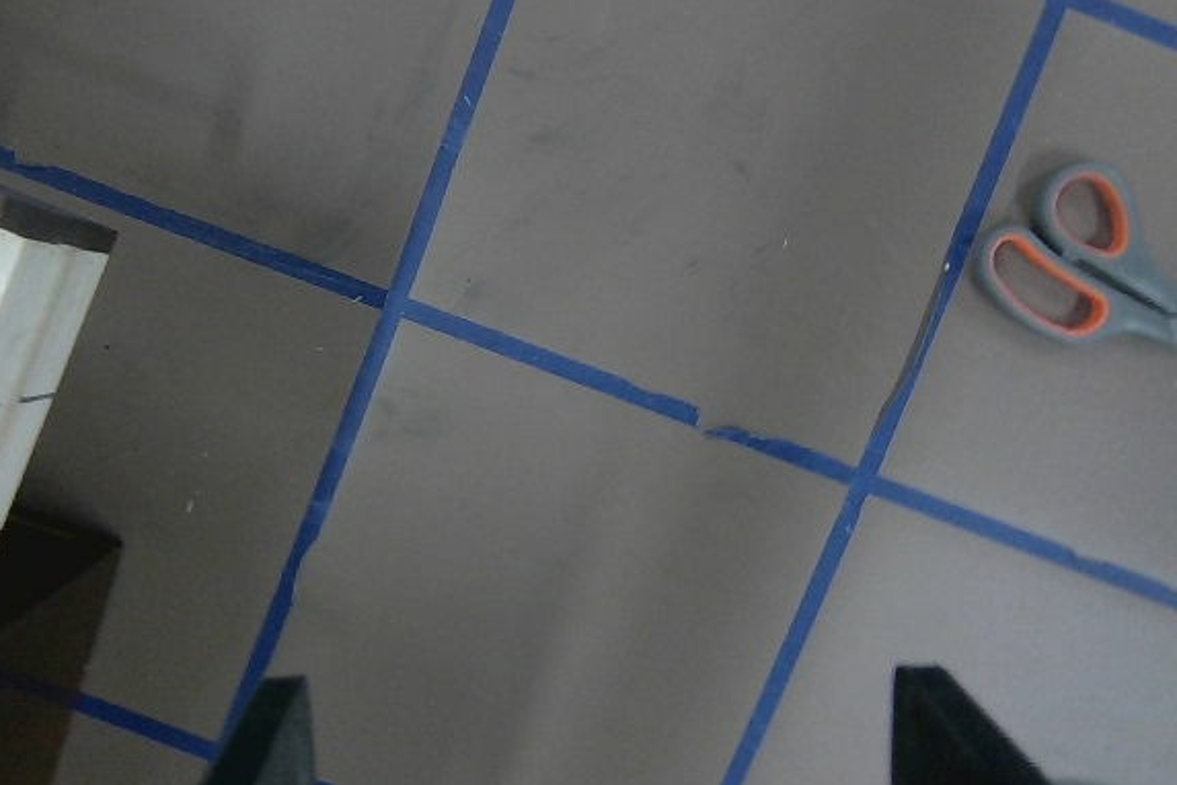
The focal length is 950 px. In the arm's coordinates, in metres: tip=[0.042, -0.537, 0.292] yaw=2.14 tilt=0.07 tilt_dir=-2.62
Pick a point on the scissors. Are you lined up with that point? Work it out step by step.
Scissors: at (1102, 270)
Going straight down, the gripper lands at: (553, 448)
Offset right in the image: about 0.250 m
Offset up in the image: about 0.079 m
Image right, in the arm's axes = (cos(yaw), sin(yaw)) = (cos(2.14), sin(2.14)) = (-0.539, 0.842)
Image up, in the arm's axes = (-sin(yaw), cos(yaw)) = (-0.842, -0.539)
Move = offset right * image right + offset up * image up = 0.250 * (-0.539, 0.842) + 0.079 * (-0.842, -0.539) = (-0.201, 0.168) m
Target = tip + move = (0.042, -0.537) + (-0.201, 0.168) = (-0.159, -0.369) m
Length of the move = sqrt((-0.201)^2 + 0.168^2) = 0.262 m
Lined up (within 0.02 m)? 0.262 >= 0.02, so no
